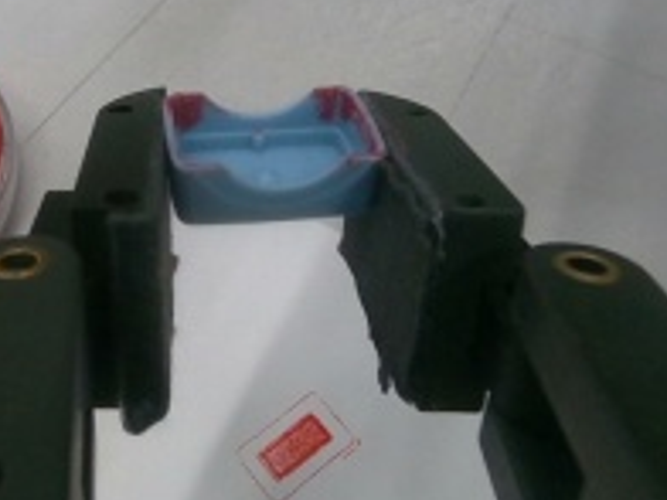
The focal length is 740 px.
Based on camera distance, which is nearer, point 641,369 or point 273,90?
point 641,369

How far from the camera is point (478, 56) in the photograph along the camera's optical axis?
226 mm

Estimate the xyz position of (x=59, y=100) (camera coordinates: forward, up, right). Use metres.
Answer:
(0.191, 0.041, -0.075)

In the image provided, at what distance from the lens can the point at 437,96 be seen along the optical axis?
21.4 cm

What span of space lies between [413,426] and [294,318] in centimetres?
3.4

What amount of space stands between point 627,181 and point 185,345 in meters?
0.125

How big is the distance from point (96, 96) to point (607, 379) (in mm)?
168

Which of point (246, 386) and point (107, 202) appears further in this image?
point (246, 386)

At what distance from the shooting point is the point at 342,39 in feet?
0.724

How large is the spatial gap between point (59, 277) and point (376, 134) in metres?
0.038

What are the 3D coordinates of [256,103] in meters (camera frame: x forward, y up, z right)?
(0.202, 0.040, -0.022)

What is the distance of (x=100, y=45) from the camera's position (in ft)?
0.671

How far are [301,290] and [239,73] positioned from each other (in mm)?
71

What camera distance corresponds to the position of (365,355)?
16.7cm

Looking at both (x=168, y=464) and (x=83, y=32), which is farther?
(x=83, y=32)

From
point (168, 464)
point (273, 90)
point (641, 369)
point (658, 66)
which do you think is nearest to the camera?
point (641, 369)

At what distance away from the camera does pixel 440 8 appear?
0.235 meters

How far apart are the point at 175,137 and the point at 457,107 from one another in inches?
5.62

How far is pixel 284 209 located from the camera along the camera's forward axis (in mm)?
80

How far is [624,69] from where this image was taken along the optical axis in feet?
0.763

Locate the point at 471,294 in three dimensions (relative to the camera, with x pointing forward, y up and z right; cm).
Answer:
(7.1, -0.4, 1.2)

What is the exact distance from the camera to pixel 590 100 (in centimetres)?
22.3

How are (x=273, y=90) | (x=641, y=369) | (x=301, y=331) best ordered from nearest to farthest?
(x=641, y=369) < (x=301, y=331) < (x=273, y=90)
